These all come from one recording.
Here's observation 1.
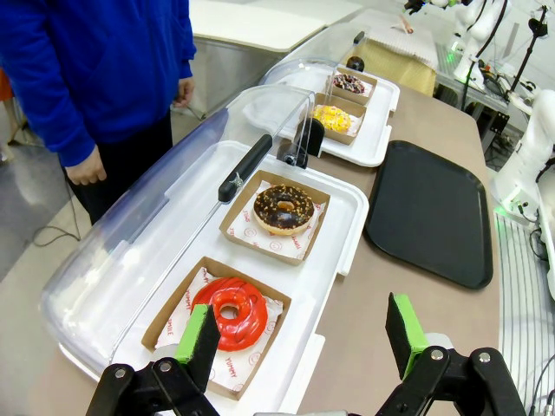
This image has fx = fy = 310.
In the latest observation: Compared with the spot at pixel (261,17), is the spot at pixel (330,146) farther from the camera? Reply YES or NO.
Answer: NO
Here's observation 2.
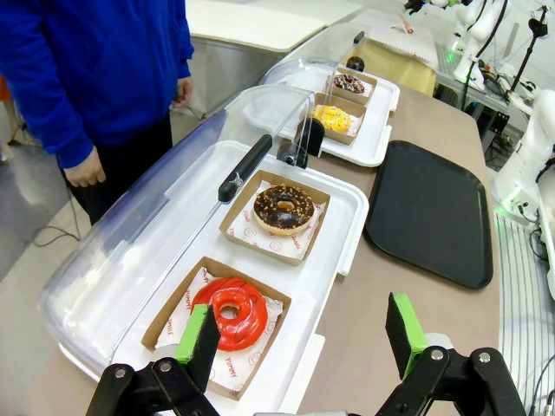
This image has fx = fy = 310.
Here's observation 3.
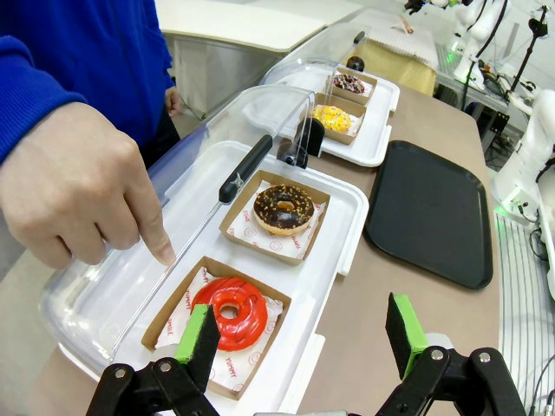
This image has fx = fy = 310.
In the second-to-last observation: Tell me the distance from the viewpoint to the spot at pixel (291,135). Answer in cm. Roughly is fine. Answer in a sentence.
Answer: The range from the camera to the spot at pixel (291,135) is 52 centimetres.
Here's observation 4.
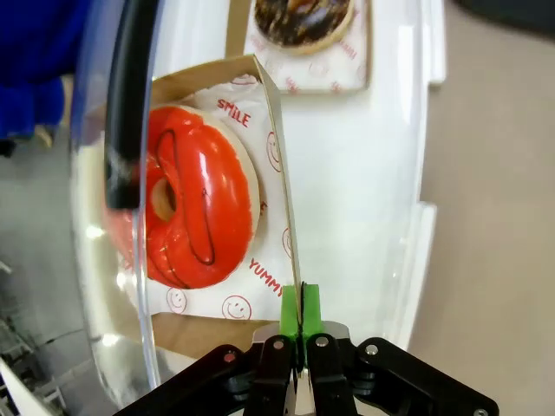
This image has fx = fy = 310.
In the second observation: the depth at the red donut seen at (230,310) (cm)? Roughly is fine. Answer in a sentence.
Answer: The red donut seen at (230,310) appears at a camera distance of 37 centimetres.
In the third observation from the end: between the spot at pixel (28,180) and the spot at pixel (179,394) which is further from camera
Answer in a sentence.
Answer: Comparing the spot at pixel (179,394) and the spot at pixel (28,180), the more distant object is the spot at pixel (28,180).
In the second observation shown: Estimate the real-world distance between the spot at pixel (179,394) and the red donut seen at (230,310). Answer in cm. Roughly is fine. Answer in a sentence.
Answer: Going straight from the spot at pixel (179,394) to the red donut seen at (230,310) covers 30 centimetres.
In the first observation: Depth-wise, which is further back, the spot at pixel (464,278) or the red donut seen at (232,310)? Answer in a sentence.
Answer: Between the spot at pixel (464,278) and the red donut seen at (232,310), the more distant from the lens is the spot at pixel (464,278).
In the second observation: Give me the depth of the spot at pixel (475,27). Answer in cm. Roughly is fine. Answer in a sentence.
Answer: Measured from the camera, the spot at pixel (475,27) is 120 centimetres away.
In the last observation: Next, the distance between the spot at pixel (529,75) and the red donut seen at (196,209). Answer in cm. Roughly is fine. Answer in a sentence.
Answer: The actual distance between the spot at pixel (529,75) and the red donut seen at (196,209) is close to 30 centimetres.
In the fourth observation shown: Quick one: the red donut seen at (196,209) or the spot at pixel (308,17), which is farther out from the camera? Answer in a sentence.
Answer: Between the spot at pixel (308,17) and the red donut seen at (196,209), the one lying at greater depth is the spot at pixel (308,17).
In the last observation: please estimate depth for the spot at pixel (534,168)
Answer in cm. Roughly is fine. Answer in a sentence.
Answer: The distance between the lens and the spot at pixel (534,168) is 21 centimetres.
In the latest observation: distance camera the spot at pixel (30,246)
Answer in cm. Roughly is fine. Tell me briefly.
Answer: The spot at pixel (30,246) sits 140 centimetres from the camera.
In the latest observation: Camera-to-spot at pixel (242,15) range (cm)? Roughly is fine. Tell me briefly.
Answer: The depth of the spot at pixel (242,15) is 27 centimetres.
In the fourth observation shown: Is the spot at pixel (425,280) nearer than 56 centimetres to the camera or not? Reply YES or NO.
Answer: YES
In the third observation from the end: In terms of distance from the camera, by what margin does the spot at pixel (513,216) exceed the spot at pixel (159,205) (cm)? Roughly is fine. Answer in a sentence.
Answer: The additional distance from the camera to the spot at pixel (513,216), beyond the spot at pixel (159,205), is 32 centimetres.
